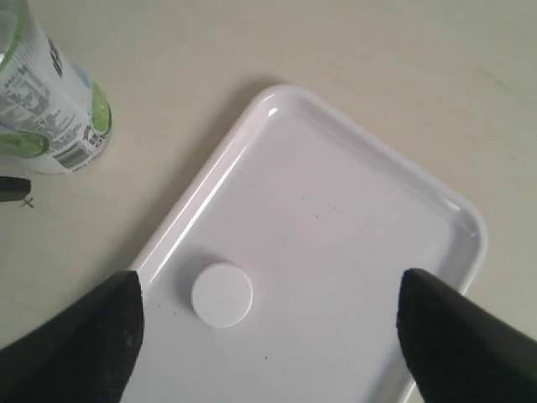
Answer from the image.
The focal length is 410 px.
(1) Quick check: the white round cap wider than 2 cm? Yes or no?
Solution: Yes.
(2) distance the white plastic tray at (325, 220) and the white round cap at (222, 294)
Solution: 9 cm.
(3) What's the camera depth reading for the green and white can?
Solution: 21 cm.
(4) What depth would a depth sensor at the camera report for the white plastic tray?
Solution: 29 cm.
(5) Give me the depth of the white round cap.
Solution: 27 cm.
